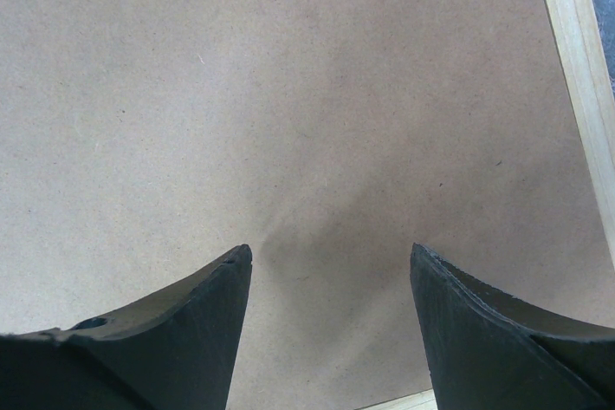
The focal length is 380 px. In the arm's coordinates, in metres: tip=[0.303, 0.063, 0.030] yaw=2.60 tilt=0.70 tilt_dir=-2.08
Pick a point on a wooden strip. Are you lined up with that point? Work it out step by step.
Wooden strip: pixel (572, 16)
Spot straight below the gripper: (331, 240)
Gap right in the image ~ 0.097 m
Gap up in the image ~ 0.092 m
Image right, in the arm's axes = (cos(yaw), sin(yaw)) = (cos(2.60), sin(2.60)) = (-0.857, 0.516)
Image up, in the arm's axes = (-sin(yaw), cos(yaw)) = (-0.516, -0.857)
Move = gap right * image right + gap up * image up = 0.097 * (-0.857, 0.516) + 0.092 * (-0.516, -0.857) = (-0.131, -0.029) m
Goal = tip + move = (0.303, 0.063) + (-0.131, -0.029) = (0.172, 0.034) m
Length of the move = sqrt((-0.131)**2 + (-0.029)**2) = 0.134 m
Lined up (within 0.02 m)? 0.134 >= 0.02, so no
